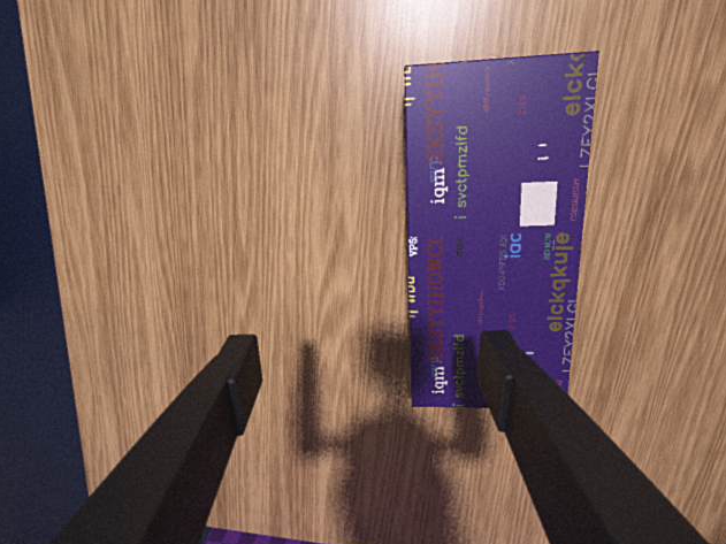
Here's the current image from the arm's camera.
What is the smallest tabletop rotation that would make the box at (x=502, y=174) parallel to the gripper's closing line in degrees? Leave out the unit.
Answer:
88
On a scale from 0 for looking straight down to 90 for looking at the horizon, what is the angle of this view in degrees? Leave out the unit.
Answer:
17
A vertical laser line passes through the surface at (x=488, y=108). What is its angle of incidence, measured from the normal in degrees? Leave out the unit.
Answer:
0
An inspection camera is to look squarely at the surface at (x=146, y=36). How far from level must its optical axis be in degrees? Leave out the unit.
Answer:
90
